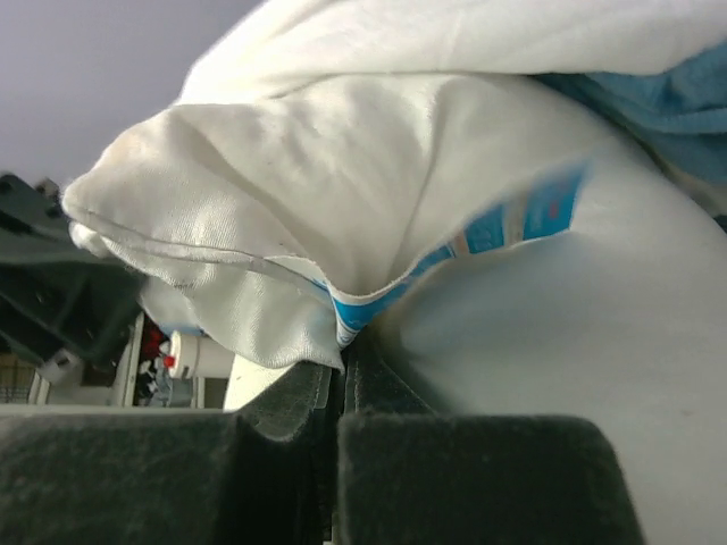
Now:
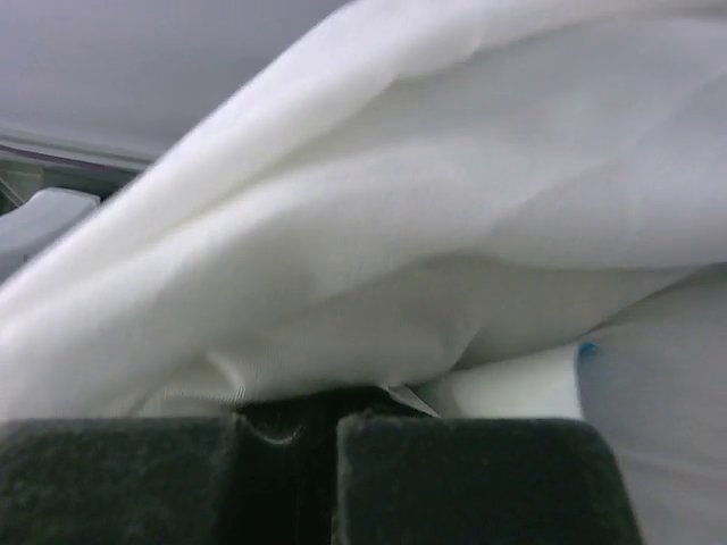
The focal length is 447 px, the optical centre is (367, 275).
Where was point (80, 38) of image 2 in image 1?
[39, 112]
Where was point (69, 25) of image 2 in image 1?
[32, 102]
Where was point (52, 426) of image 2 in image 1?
on the gripper
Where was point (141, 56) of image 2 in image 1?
[94, 130]
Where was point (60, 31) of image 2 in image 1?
[22, 106]
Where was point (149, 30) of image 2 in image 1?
[104, 109]
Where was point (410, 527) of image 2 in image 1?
on the gripper
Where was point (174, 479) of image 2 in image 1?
on the gripper
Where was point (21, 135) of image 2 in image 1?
out of view
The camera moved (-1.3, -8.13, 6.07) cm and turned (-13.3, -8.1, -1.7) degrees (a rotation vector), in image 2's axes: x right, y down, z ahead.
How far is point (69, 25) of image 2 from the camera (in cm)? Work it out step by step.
In image 1: (32, 102)
Lens distortion: small
With the camera's turn undone = (32, 102) rotated by (13.3, 8.1, 1.7) degrees = (95, -17)
Parallax in y = -17 - 25 = -42 px
Pixels from centre = -17 - 275 = -292 px
Depth = (focal length * move down - pixels from centre * move ahead) / parallax = (447 * (-8.13) - (-292) * 6.07) / (-42) = (-3634.11 - (-1772.44)) / (-42) = -1861.67 / (-42) = 44.3 cm
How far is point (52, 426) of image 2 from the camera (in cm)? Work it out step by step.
In image 1: it moves with the camera, so can't triangulate
Depth ≈ 3.3 cm
